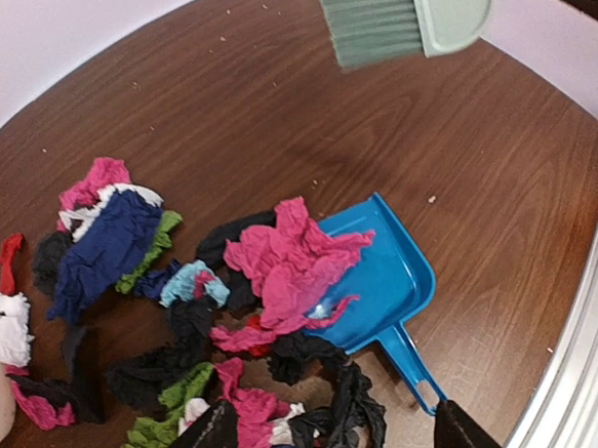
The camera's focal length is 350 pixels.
- If an object at the centre and the blue dustpan were listed from left to right, would the blue dustpan be listed after or before the centre object? Return JSON.
- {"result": "after"}
- If a plan requires the blue dustpan to be left of the gripper in the camera view, is that requirement met? Return JSON.
- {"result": "no"}
